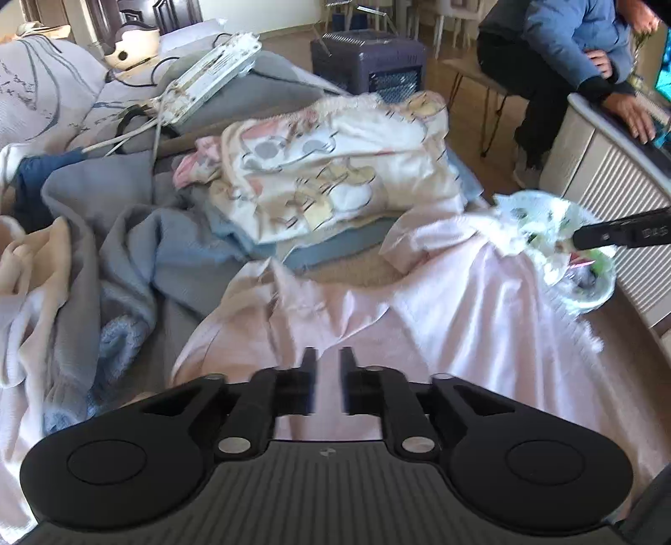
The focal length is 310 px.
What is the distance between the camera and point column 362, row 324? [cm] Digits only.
22.8
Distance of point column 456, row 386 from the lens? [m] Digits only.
0.084
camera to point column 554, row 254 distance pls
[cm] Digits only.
43.4
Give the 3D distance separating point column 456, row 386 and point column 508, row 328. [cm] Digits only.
15.9
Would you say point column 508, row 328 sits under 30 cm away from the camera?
yes
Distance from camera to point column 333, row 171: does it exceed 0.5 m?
no
